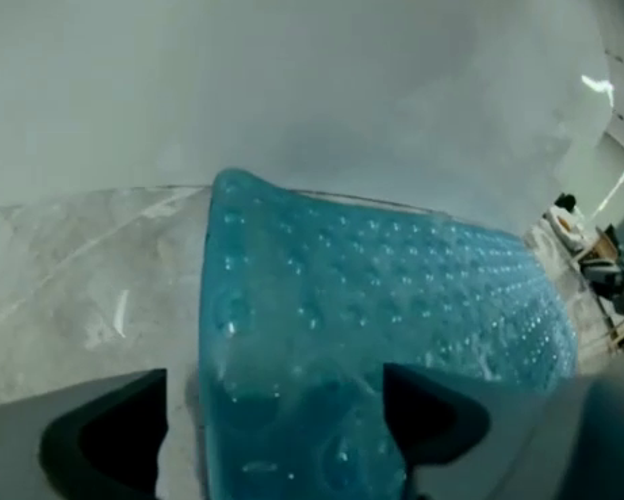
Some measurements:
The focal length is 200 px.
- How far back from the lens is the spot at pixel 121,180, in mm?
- It's about 171 millimetres away.
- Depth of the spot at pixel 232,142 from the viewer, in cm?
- It's about 19.4 centimetres away.
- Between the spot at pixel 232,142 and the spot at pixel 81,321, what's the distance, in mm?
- I'd say 221 millimetres.
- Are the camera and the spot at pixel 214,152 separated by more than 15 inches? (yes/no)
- No
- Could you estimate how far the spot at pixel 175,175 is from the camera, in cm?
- Depth: 19.5 centimetres.
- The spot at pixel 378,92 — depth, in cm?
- Approximately 20.2 centimetres.
